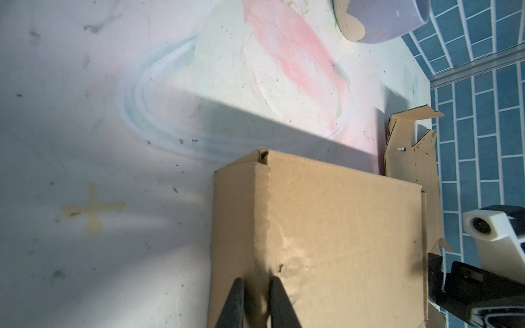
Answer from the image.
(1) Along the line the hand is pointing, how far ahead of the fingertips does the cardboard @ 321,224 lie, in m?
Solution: approximately 0.035 m
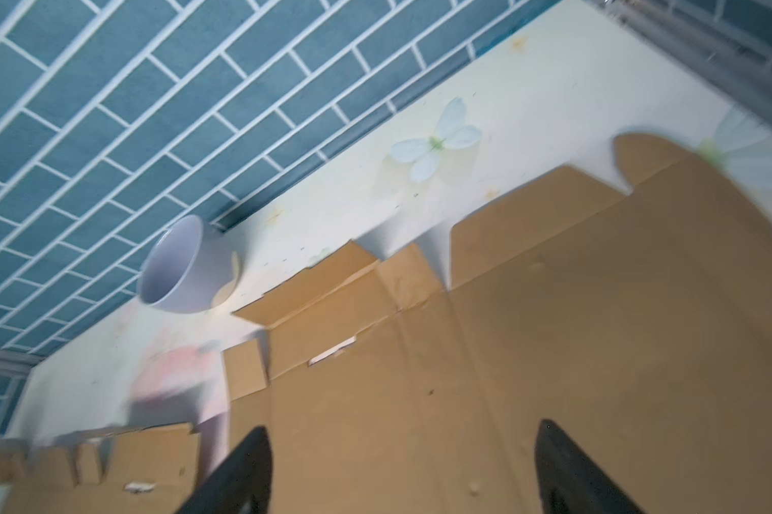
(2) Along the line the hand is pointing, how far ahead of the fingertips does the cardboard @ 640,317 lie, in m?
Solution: approximately 0.122 m
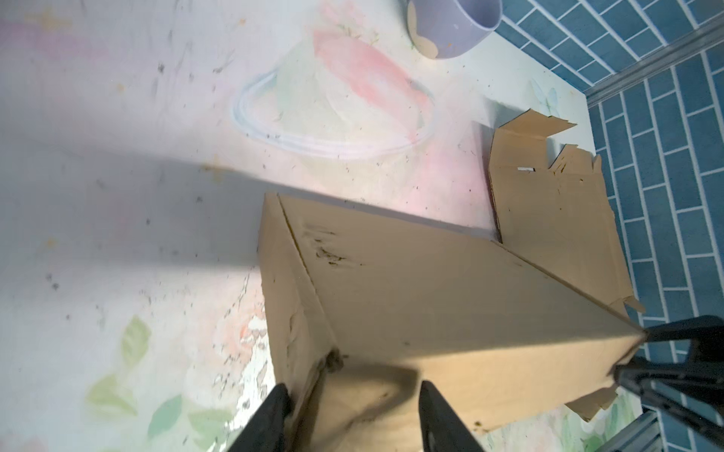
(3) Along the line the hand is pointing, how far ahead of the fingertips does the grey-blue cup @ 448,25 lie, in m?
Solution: approximately 0.322 m
